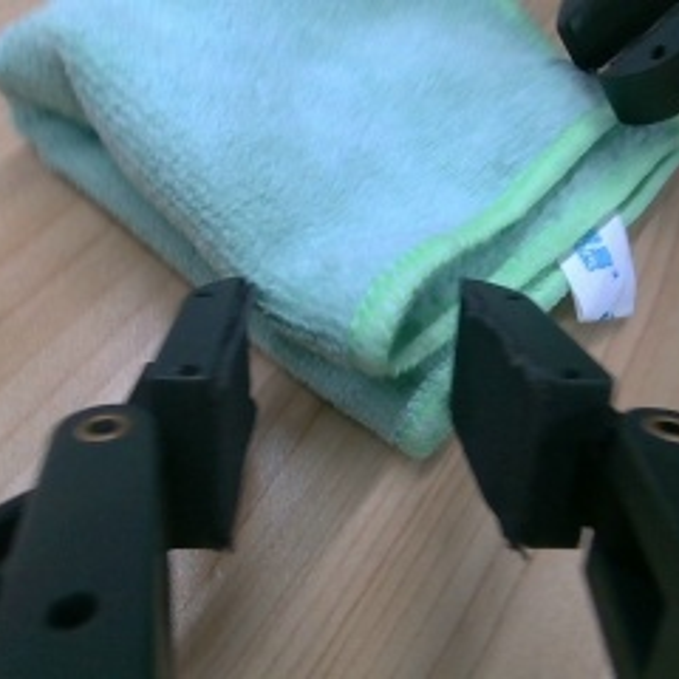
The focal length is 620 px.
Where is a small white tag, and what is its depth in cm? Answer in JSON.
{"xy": [598, 267], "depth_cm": 12.5}
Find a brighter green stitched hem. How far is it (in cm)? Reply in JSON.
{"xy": [391, 295], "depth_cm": 9.4}
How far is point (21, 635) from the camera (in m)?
0.047
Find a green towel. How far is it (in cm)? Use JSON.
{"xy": [352, 151], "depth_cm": 11.8}
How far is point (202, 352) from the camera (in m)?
0.079
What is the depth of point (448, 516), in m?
0.117
